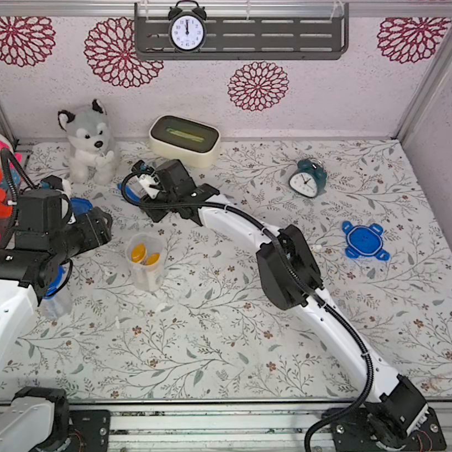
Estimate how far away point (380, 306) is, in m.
0.915
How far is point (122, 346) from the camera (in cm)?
85.9
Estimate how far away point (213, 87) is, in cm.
115.0
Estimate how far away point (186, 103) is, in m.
1.195
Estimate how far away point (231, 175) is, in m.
1.156
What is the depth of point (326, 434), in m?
0.764
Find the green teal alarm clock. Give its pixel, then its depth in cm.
(309, 178), 106.8 cm
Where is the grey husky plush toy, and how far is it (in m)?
(94, 156), 1.058 m
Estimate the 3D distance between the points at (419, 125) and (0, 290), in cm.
117.6
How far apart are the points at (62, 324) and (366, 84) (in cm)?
99.6
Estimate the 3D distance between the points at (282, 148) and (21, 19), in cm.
77.9
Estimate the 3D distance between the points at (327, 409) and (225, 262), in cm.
36.0
